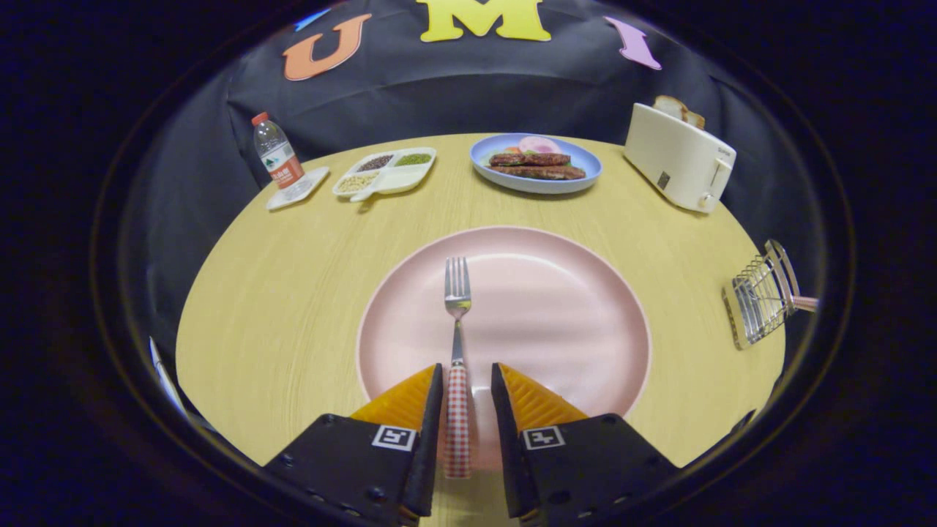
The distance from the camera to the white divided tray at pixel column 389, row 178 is 30.6 cm.
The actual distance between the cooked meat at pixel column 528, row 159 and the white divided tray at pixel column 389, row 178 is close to 19.9 cm.
